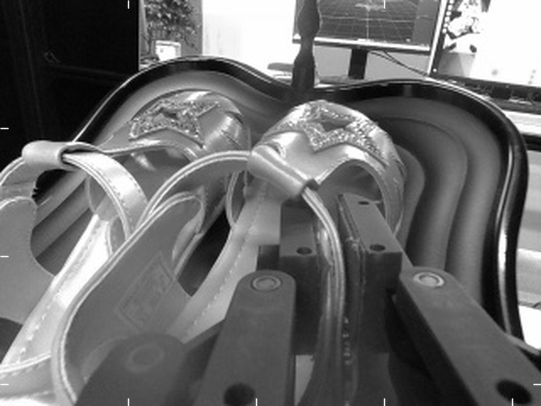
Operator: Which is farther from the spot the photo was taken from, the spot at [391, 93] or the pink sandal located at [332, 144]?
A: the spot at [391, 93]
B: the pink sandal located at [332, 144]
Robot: A
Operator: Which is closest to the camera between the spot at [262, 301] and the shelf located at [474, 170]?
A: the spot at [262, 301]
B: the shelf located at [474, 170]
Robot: A
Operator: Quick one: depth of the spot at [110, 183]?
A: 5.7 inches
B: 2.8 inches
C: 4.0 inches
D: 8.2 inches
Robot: C
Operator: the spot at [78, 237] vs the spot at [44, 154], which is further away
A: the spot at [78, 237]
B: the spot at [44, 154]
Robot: A
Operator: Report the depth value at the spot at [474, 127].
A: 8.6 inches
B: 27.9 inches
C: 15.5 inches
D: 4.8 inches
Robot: A
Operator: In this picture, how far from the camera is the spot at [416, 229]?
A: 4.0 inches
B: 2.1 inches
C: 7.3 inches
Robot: C
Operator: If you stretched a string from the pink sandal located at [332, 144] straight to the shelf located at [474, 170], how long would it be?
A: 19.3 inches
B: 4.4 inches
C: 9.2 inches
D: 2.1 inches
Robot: B
